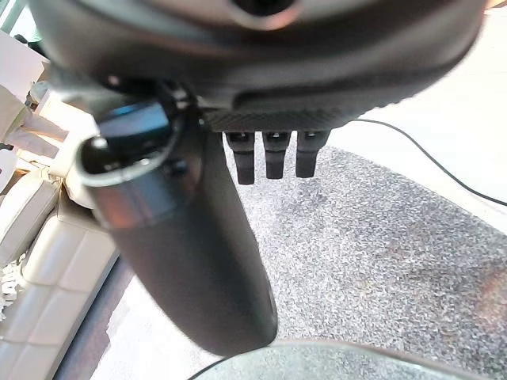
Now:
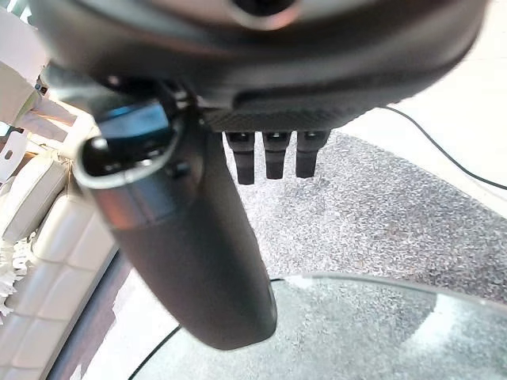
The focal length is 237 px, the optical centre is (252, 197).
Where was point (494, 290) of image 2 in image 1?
[501, 311]
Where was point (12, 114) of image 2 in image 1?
[2, 131]
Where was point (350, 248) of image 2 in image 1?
[352, 267]
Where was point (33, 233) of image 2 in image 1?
[23, 255]
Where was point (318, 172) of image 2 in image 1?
[314, 188]
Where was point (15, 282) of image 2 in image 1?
[4, 307]
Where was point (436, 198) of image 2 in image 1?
[436, 215]
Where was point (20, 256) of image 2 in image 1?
[10, 280]
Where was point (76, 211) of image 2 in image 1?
[67, 232]
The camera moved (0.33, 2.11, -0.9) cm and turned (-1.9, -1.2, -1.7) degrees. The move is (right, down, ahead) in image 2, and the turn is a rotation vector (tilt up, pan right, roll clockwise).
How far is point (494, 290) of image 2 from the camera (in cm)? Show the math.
In image 1: (501, 311)
Lens distortion: too large to triangulate
Depth by eye: about 26.6 cm
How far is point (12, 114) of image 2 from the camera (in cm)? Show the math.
In image 1: (2, 131)
Lens distortion: small
Without the rotation = (2, 131) rotated by (1.9, 1.2, 1.7) degrees = (12, 117)
Parallax in y = 117 - 114 = 3 px, too small to triangulate
Depth by eye: about 131.2 cm
